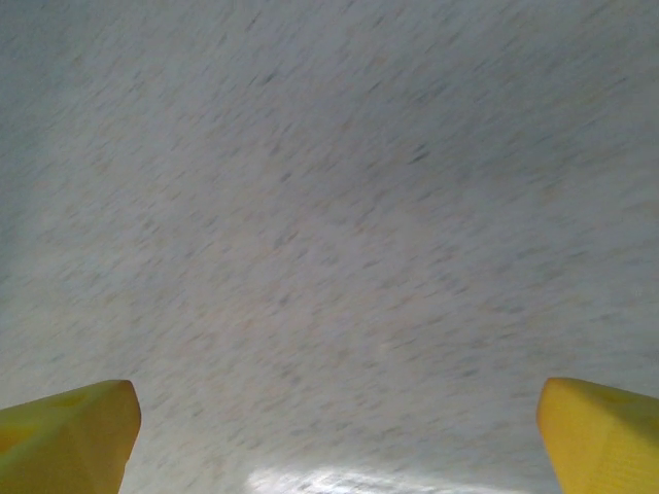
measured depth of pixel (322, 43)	0.221 m
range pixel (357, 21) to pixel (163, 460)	0.276 m
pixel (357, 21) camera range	0.214 m
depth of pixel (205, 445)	0.230 m
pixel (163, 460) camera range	0.241 m
